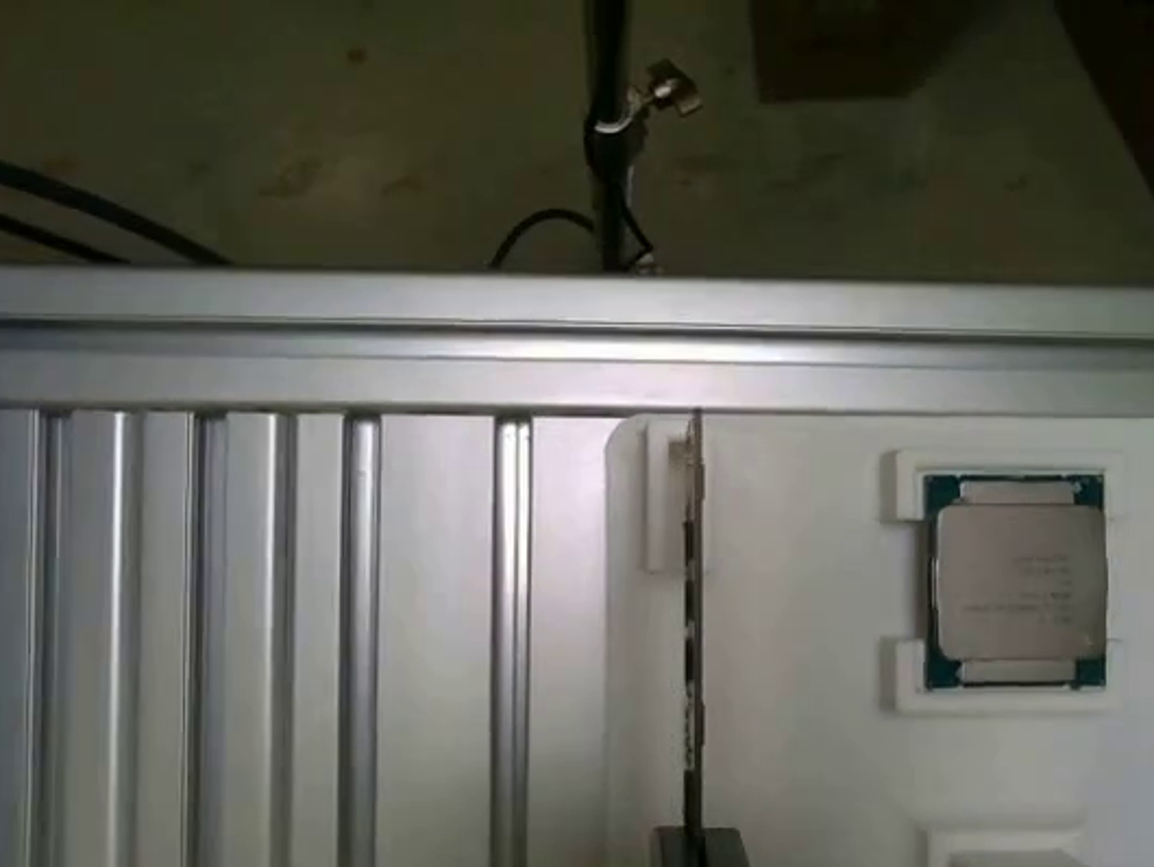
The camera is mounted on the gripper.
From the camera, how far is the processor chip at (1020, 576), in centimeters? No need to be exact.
Estimated at 20cm.
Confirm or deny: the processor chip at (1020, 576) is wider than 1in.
Yes
